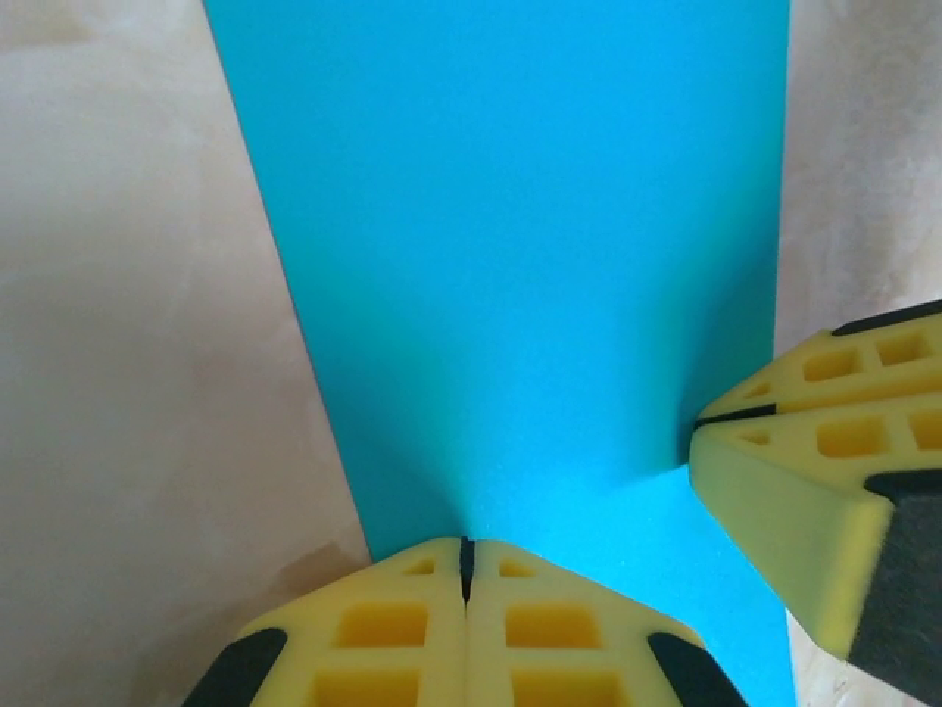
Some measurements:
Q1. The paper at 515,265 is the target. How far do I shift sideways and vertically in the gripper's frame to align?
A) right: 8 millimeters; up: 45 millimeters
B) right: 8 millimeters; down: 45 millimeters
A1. A

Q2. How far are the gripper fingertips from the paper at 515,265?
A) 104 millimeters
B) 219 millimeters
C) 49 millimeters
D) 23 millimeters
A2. C

